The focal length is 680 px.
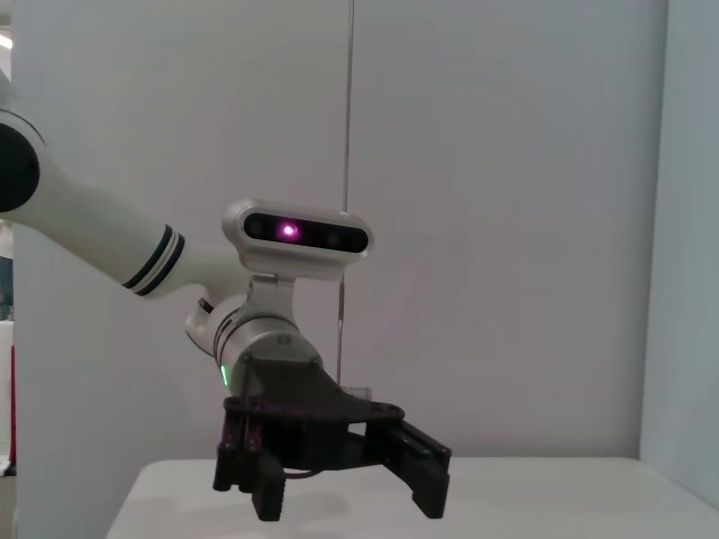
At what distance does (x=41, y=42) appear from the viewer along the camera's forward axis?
684 millimetres

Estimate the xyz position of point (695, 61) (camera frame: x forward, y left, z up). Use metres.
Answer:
(0.703, -0.336, 0.215)

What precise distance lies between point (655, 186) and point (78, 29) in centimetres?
63.3

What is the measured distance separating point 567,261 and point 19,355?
23.46 inches

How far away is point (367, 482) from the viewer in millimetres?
685

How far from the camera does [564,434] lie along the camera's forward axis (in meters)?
0.797

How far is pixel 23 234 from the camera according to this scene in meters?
0.701

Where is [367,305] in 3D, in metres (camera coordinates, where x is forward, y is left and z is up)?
(0.743, -0.001, -0.038)

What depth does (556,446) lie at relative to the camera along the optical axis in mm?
797

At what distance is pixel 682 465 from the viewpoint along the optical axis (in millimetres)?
715

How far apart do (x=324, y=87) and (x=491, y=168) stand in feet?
0.659

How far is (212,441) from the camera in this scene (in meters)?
0.746

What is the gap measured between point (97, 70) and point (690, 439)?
0.709 metres

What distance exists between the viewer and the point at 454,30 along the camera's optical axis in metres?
0.720

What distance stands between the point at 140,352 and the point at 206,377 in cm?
7.3

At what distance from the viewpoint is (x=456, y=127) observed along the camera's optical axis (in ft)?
2.409

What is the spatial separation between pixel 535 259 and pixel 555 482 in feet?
0.780

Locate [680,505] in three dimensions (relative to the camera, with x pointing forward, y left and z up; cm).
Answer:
(66.5, -30.3, -22.8)
